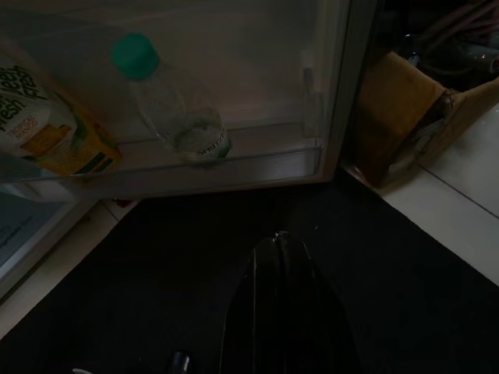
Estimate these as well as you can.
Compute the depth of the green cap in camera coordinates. 215 millimeters
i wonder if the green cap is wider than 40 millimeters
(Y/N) N
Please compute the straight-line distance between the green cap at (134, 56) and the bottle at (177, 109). 61 millimeters
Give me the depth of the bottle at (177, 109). 268 millimeters
